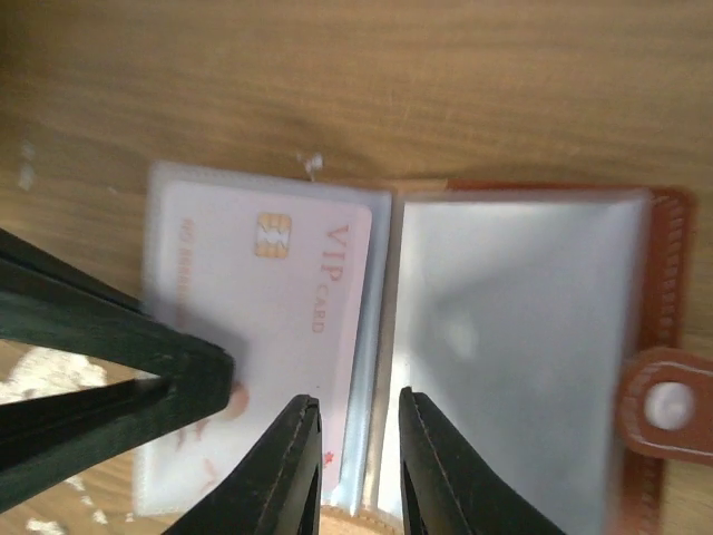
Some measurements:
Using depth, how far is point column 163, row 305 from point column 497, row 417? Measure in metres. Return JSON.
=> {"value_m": 0.095}
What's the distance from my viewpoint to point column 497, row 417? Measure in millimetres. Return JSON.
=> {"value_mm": 114}
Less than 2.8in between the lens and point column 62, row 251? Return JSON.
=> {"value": false}
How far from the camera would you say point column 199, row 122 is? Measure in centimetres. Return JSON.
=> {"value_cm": 15.3}
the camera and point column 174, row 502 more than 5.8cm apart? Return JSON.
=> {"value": true}
